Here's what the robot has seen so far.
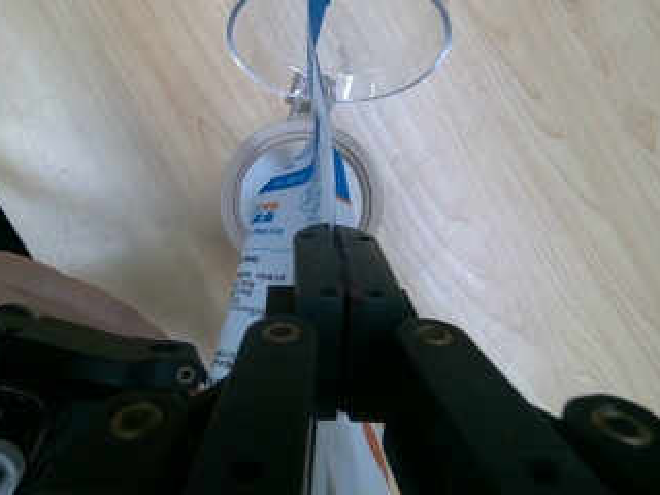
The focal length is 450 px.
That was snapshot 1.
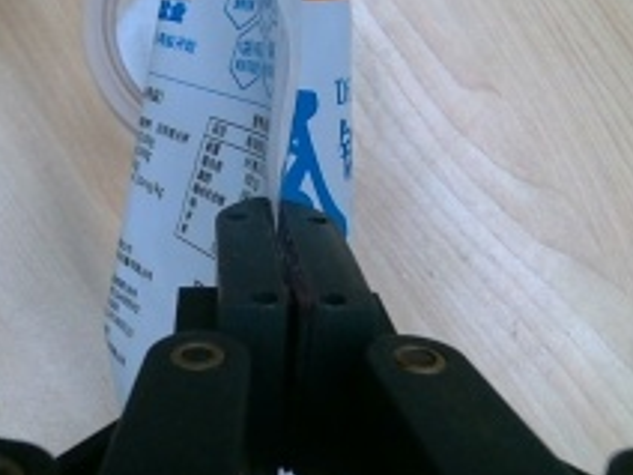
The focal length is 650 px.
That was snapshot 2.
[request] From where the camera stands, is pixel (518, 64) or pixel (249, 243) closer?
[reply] That would be pixel (249, 243).
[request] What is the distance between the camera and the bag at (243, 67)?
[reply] 14.1cm or so.
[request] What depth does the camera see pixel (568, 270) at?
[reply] 31.3cm or so.
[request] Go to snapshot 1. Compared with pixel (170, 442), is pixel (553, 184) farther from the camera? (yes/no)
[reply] yes
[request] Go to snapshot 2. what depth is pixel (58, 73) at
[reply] Maybe 26.3cm.
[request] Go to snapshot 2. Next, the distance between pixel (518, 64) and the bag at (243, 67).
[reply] Estimated: 20.0cm.
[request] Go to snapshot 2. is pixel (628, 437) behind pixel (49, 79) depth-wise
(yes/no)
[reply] yes
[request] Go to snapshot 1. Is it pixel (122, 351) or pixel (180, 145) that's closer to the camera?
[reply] Closer: pixel (122, 351)
